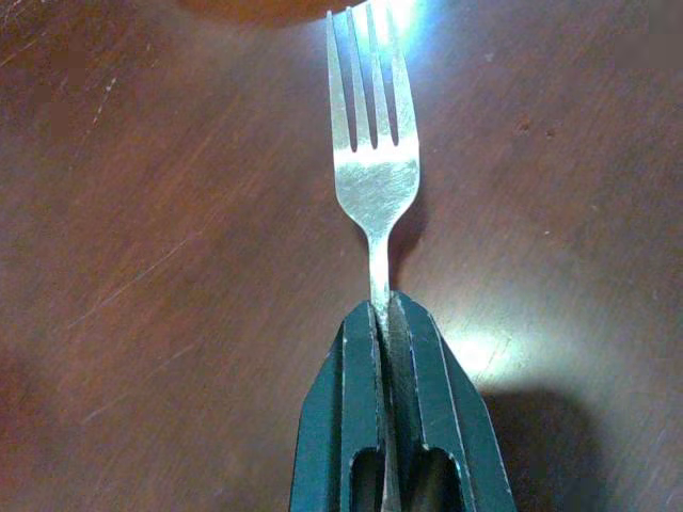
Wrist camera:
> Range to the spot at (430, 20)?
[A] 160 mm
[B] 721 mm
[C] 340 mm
A
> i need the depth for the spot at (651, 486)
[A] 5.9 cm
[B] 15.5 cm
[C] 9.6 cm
C
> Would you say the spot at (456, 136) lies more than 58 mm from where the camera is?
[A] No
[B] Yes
B
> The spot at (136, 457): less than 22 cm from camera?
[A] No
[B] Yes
B
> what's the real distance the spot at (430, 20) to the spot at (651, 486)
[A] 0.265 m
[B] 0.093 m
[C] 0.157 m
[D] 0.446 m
C
